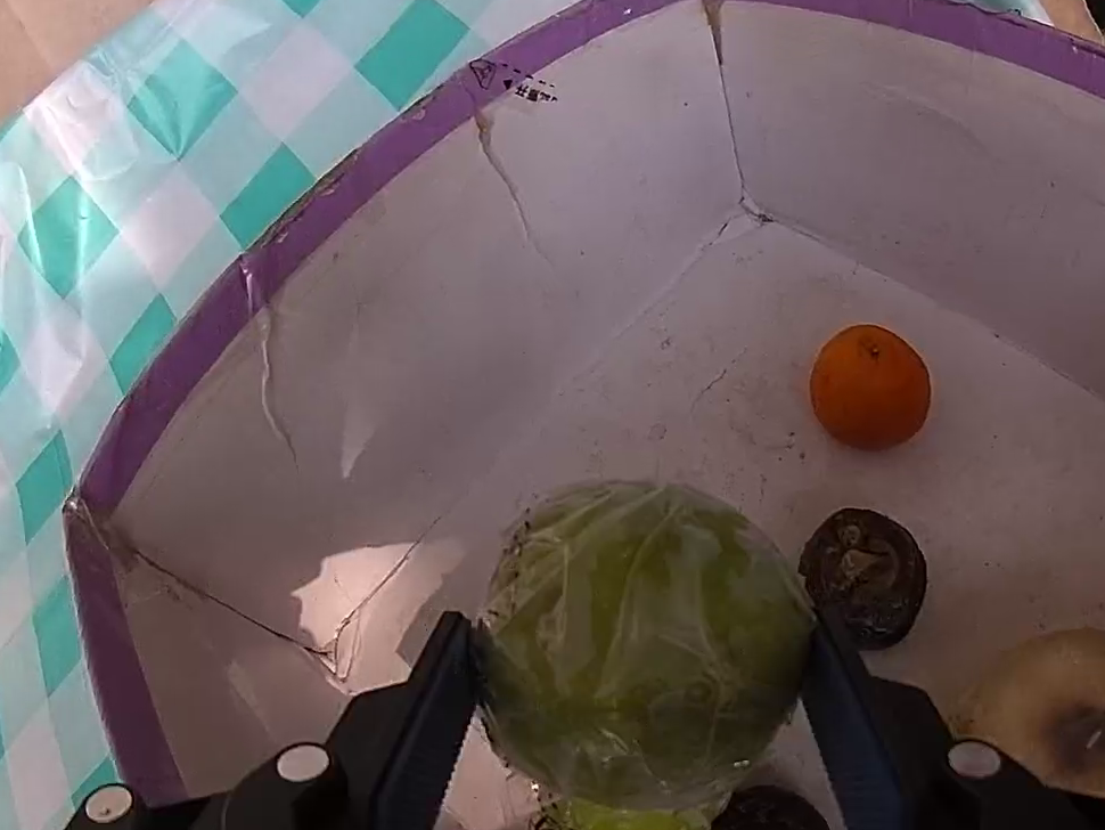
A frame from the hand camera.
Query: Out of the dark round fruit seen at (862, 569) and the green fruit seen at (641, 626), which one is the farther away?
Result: dark round fruit
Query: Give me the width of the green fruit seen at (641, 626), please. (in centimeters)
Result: 5.1
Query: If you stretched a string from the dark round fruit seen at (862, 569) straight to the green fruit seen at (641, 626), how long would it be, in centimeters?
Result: 9.9
